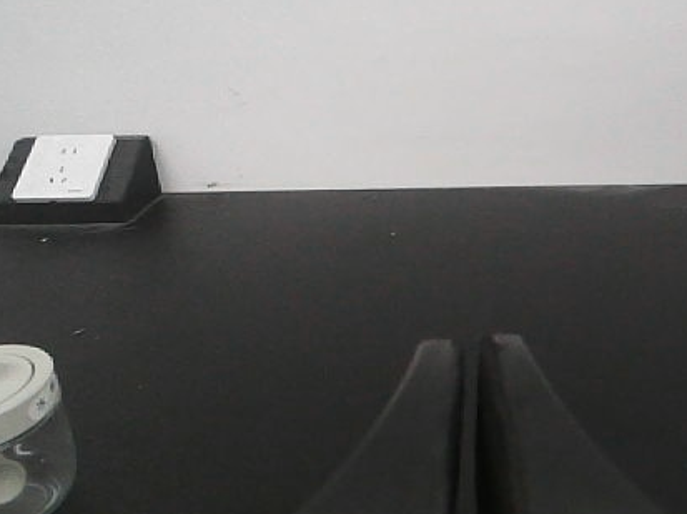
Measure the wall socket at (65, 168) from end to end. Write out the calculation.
Real span ≈ 8.9 cm
Edge pixels: (22, 168), (105, 168)
Apparent span = 105 - 22 = 83 px
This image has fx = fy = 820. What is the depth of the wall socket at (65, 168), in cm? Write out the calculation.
Depth = focal length * real span / apparent span = 820 * 8.9 / 83 = 87.9 cm
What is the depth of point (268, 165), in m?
0.92
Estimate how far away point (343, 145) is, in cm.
91.2
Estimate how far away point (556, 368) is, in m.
0.57
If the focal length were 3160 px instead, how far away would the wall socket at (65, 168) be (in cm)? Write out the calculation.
Depth = focal length * real span / apparent span = 3160 * 8.9 / 83 = 338.8 cm
